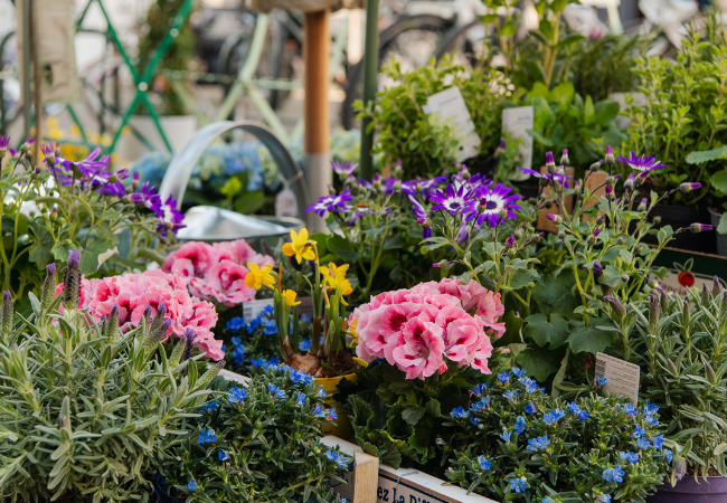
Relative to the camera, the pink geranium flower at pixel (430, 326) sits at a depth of 99.2 cm.
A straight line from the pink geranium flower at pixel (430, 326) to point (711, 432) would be 31.2 cm long.
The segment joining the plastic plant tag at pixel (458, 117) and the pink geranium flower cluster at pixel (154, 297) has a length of 58.6 cm.
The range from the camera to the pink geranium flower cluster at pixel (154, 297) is 104.7 cm.
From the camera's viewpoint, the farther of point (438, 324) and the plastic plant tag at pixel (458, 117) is the plastic plant tag at pixel (458, 117).
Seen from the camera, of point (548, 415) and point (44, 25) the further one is point (44, 25).
